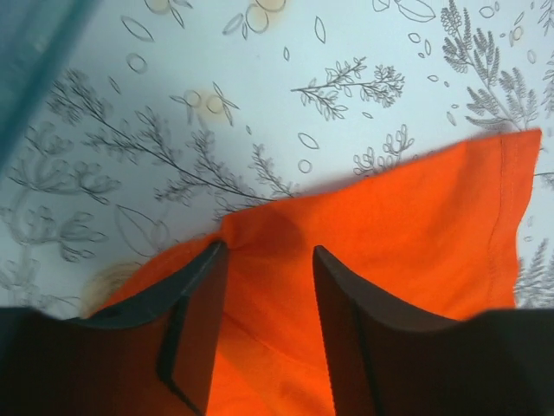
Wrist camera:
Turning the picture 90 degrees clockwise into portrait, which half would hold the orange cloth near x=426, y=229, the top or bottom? Bottom.
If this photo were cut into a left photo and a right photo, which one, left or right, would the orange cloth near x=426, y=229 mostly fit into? Right.
